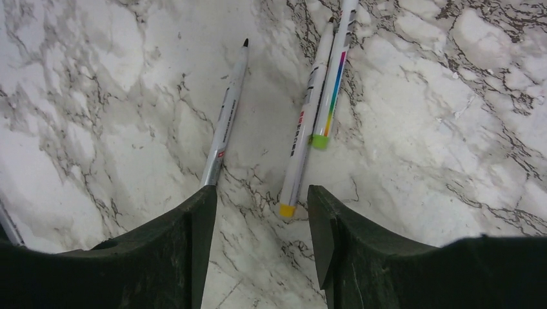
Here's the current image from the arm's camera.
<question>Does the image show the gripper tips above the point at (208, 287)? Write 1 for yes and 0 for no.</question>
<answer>1.</answer>
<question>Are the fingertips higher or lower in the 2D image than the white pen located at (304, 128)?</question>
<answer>Lower.</answer>
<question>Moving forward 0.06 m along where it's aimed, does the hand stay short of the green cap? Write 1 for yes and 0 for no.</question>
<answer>0</answer>
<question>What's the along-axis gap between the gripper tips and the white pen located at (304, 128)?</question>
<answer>0.046 m.</answer>
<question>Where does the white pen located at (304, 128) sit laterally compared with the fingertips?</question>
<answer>0.026 m right.</answer>
